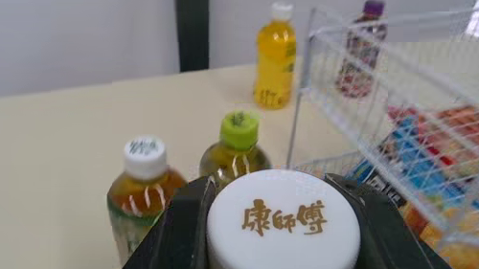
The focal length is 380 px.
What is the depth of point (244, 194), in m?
0.081
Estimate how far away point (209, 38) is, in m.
0.856
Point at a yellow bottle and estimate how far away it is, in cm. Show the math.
Pixel: (276, 36)
Endpoints: (272, 108), (279, 1)
Apparent size = sqrt((279 - 272)**2 + (108 - 1)**2) = 107 px
Actual size ~ 15.6 cm
Depth = focal length * actual size / apparent size = 380 * 15.6 / 107 = 55.4 cm
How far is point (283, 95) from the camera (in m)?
0.587
